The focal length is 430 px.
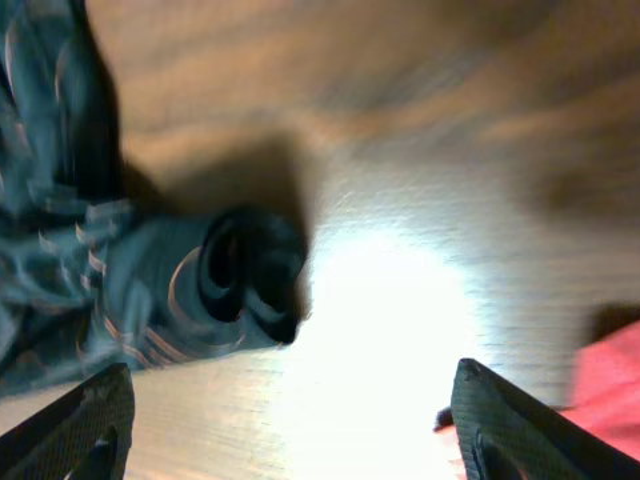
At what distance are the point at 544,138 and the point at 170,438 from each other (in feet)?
0.712

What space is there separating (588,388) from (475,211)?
6.0 cm

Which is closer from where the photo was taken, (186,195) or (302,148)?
(302,148)

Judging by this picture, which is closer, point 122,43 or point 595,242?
point 595,242

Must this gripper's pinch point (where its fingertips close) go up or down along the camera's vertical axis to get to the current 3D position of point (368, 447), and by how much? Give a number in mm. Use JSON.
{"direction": "down", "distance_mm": 48}

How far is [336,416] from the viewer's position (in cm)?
17.6

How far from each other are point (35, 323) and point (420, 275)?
216mm

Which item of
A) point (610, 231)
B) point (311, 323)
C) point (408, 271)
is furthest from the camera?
point (311, 323)

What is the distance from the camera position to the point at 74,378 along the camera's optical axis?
9.05 inches

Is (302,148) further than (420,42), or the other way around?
(302,148)

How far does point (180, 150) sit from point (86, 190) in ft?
0.186

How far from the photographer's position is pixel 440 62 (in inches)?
4.97

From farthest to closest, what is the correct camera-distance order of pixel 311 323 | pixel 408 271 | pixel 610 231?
1. pixel 311 323
2. pixel 408 271
3. pixel 610 231

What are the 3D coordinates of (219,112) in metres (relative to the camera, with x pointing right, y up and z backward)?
(-0.038, 0.047, -0.158)

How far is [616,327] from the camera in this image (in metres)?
0.129

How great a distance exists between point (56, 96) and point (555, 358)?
0.709ft

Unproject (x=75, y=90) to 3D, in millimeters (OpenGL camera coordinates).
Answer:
(-105, 64, -177)

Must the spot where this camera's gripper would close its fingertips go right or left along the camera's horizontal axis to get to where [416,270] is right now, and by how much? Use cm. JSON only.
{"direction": "right", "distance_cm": 3.9}

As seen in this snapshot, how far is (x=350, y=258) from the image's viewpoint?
0.506 feet

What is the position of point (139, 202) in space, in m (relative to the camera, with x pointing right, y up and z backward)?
(-0.080, 0.017, -0.185)

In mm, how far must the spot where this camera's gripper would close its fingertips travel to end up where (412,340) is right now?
71

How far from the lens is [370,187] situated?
14.5cm

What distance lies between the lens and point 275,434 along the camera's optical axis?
0.631 ft

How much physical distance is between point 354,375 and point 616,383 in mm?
82

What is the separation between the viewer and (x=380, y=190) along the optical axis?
0.144 meters

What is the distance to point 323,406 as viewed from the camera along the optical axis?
0.177 meters

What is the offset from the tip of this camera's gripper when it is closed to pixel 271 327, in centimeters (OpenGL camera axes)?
(-1.2, 0.0, -7.4)
